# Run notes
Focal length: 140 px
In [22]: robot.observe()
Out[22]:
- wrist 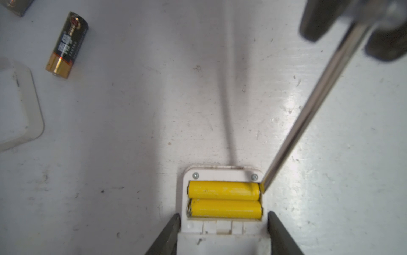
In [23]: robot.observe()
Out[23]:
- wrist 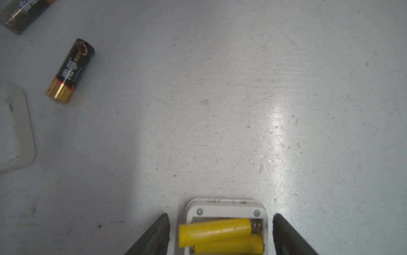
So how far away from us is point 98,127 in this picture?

approximately 102 millimetres

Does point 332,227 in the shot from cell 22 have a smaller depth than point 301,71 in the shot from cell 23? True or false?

true

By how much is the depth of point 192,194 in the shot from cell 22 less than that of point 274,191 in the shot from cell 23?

22 millimetres

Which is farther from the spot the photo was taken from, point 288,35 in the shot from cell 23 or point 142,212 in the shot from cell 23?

point 288,35 in the shot from cell 23

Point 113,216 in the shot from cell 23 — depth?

approximately 95 millimetres

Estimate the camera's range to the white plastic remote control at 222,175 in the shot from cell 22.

approximately 88 millimetres

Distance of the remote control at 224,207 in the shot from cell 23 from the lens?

approximately 94 millimetres

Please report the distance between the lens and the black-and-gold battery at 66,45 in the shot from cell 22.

approximately 102 millimetres

